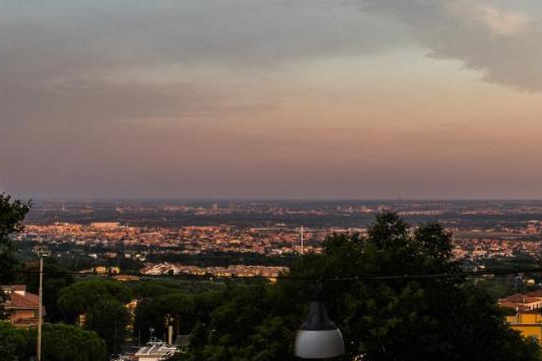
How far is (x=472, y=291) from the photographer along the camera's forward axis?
67.0 feet

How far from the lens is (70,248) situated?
73.6m

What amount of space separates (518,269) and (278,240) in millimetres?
62275

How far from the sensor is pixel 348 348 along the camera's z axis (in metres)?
19.0

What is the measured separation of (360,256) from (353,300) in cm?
118

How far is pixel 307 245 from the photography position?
80.0ft

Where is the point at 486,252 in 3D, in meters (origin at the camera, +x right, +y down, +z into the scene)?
(15.37, 5.15, 75.70)

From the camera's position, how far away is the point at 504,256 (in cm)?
6759

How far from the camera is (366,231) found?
21.9m

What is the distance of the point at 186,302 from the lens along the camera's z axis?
82021 millimetres

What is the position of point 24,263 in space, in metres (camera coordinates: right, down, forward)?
(-4.07, 1.36, 18.63)

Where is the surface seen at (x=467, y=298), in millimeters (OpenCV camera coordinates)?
(3699, 2222, 20062)

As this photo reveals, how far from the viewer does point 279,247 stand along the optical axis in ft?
178

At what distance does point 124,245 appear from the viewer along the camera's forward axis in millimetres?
75515
